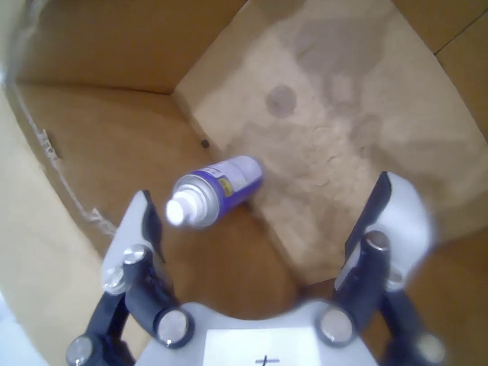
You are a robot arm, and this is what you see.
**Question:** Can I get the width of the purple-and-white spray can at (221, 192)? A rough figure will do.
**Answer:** About 4 cm, judging by the image.

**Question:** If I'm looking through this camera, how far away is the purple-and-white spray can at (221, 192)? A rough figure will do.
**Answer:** 17 cm.

